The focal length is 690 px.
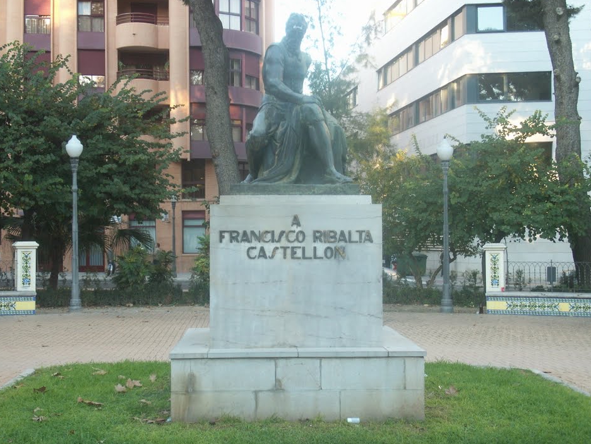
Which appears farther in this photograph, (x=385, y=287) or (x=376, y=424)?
(x=385, y=287)

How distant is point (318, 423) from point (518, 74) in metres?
28.1

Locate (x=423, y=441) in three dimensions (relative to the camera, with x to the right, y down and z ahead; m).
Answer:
(0.99, 1.69, 5.36)

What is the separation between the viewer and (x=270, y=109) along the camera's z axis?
23.5 feet

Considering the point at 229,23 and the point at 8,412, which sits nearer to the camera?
the point at 8,412

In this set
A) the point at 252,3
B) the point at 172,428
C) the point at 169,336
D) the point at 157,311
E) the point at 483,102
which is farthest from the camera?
the point at 252,3

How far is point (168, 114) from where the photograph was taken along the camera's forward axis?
2049 centimetres

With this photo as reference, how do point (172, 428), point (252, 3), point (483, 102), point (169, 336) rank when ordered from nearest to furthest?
point (172, 428), point (169, 336), point (483, 102), point (252, 3)

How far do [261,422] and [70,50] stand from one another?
109 feet

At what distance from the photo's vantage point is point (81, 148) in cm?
1637

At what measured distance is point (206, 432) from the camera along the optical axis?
552cm

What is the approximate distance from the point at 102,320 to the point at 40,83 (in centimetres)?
689

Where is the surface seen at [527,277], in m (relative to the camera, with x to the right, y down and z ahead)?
(6.04, 1.46, 18.15)

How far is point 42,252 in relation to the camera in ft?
62.6

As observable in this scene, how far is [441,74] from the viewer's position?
33758 mm

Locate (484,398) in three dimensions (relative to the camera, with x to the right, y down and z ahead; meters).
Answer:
(1.85, 1.73, 6.82)

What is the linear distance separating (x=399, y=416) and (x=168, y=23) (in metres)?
33.1

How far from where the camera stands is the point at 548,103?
1213 inches

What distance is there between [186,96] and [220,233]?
3015cm

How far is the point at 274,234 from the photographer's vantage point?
621 cm

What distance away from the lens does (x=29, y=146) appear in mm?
17038

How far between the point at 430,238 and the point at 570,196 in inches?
157

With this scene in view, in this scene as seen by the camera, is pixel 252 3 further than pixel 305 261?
Yes
